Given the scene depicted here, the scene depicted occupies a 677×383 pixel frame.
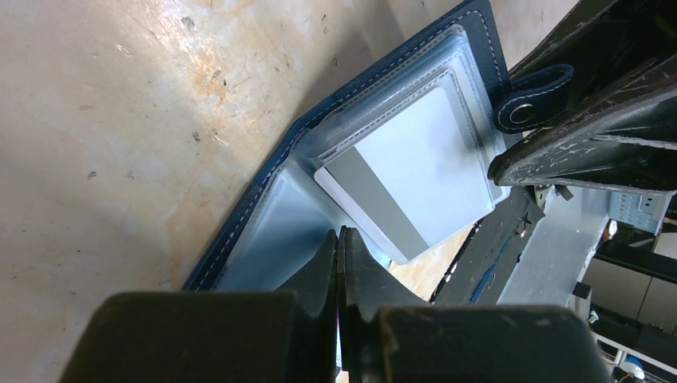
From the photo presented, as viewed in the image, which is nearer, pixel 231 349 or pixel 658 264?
pixel 231 349

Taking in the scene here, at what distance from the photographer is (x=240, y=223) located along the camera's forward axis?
4.69 inches

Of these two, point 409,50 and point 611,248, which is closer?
point 409,50

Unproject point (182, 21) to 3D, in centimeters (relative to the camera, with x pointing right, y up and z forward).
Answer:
(-4.4, 4.6, 9.3)

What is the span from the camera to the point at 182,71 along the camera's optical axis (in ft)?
0.315

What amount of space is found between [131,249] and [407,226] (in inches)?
4.25

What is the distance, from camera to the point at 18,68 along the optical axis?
0.241 feet

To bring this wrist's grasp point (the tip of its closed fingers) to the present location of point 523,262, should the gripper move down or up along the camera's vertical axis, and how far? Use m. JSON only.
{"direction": "down", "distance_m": 0.058}

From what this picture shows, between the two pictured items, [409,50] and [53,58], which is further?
[409,50]

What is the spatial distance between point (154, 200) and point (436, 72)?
0.317 ft

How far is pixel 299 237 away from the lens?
0.450 feet

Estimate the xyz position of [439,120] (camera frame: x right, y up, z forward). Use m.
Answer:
(0.035, 0.026, 0.125)

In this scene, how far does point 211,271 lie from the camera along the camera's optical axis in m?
0.116

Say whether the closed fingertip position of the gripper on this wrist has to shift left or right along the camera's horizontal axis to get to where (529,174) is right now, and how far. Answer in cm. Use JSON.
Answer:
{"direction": "right", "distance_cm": 7.4}

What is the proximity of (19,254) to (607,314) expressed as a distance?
5.163 metres

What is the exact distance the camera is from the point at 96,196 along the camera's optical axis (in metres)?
0.089

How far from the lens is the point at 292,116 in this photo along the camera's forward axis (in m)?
0.126

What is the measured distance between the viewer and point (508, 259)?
33.1 centimetres

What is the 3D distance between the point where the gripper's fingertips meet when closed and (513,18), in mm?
191

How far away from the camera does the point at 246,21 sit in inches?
4.13

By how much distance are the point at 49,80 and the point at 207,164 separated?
0.042 metres

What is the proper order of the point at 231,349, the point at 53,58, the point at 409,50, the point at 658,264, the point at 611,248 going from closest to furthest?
the point at 231,349 → the point at 53,58 → the point at 409,50 → the point at 658,264 → the point at 611,248

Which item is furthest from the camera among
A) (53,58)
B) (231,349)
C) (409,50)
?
(409,50)

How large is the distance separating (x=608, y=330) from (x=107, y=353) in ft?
16.593

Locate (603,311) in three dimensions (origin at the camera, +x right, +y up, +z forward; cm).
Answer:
(303.3, -140.2, 398.0)

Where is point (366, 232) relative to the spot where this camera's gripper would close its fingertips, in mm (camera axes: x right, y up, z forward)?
(10, 1, 4)

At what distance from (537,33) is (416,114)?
0.207 metres
